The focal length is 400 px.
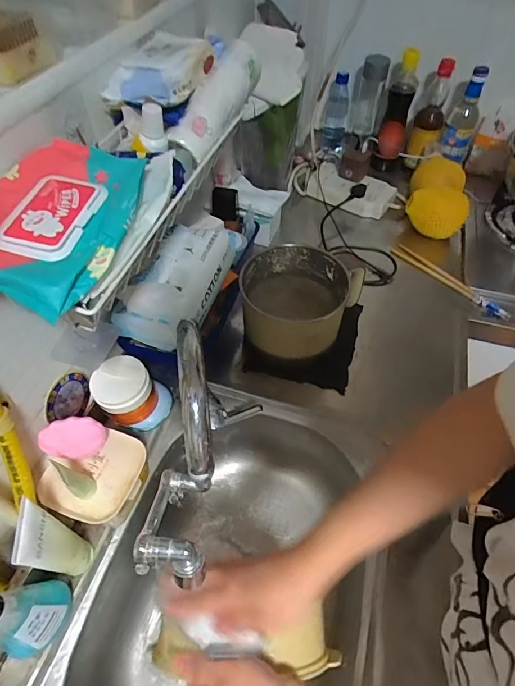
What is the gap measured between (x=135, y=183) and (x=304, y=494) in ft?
1.873

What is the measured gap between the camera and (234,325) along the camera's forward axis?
0.796 metres

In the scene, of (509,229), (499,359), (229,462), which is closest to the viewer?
(229,462)

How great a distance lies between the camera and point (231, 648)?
1.086 ft

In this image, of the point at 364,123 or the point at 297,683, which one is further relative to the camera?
the point at 364,123

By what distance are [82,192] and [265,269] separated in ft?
1.225

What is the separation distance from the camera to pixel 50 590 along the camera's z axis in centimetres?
44.3

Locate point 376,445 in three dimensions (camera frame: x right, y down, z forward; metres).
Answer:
(0.182, 0.156, 0.608)

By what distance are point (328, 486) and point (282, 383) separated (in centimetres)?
20.9

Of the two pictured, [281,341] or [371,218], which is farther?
[371,218]

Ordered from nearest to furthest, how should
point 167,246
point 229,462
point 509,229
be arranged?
1. point 167,246
2. point 229,462
3. point 509,229

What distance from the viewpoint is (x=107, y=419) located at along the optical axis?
0.592m

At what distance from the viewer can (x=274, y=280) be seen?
2.261ft

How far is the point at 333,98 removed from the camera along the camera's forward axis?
1.031 m

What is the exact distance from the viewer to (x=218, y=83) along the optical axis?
471mm

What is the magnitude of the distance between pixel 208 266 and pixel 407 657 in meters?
0.564

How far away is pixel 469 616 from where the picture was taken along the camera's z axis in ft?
1.204

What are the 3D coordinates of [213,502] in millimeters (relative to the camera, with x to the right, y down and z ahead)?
(-77, 278, 692)

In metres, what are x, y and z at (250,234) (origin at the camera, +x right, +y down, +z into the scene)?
(-0.014, -0.217, 0.800)

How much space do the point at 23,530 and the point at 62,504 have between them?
0.098 metres

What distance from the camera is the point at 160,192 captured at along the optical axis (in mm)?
387

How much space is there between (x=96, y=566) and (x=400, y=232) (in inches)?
35.45

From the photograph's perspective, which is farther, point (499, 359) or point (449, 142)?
point (449, 142)
